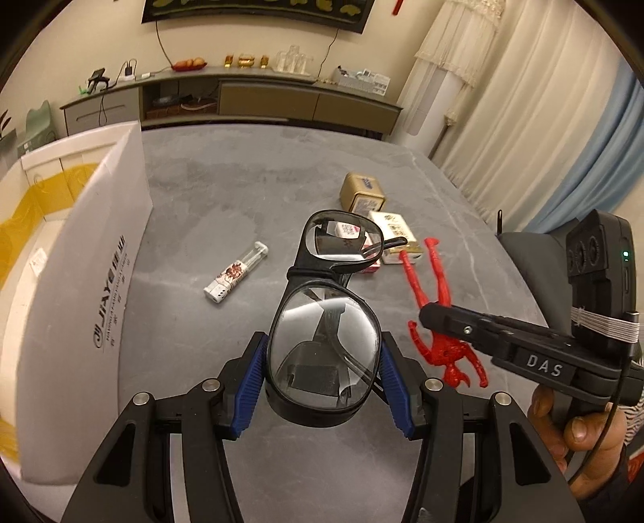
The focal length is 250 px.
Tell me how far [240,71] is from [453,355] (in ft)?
5.303

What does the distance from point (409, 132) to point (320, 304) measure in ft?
5.946

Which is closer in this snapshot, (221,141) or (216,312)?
(216,312)

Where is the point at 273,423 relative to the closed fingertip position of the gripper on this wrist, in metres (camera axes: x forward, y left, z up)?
(0.034, 0.037, -0.083)

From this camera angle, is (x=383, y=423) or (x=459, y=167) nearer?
(x=383, y=423)

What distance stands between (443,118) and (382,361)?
1.922 m

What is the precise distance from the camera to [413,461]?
0.536 feet

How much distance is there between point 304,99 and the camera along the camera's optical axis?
118.2cm

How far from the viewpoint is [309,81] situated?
1.108 meters

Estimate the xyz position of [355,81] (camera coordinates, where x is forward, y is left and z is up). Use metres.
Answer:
(1.324, -0.233, 1.324)

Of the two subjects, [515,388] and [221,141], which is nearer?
[515,388]

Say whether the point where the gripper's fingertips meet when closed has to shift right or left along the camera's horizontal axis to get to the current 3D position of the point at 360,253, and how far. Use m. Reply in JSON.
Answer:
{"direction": "right", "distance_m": 0.023}

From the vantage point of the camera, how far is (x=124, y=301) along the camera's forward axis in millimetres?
177

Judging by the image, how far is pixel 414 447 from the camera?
172 mm

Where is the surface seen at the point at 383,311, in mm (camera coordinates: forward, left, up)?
(256, -66, -41)

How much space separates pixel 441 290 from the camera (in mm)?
168

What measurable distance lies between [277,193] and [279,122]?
127.5cm

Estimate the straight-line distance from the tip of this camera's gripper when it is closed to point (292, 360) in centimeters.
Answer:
3.3

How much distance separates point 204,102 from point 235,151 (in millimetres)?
1237

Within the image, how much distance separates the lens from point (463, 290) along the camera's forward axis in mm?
314

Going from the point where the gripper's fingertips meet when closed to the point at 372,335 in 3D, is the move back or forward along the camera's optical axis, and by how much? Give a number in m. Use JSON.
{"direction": "back", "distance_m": 0.021}

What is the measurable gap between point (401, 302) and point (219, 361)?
0.200 metres

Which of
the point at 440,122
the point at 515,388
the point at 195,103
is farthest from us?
the point at 440,122

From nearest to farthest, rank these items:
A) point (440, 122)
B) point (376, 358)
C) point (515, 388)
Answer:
1. point (376, 358)
2. point (515, 388)
3. point (440, 122)

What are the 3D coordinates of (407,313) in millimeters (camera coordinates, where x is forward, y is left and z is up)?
(263, -96, -46)

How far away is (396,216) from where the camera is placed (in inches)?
12.94

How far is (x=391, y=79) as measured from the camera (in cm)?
142.4
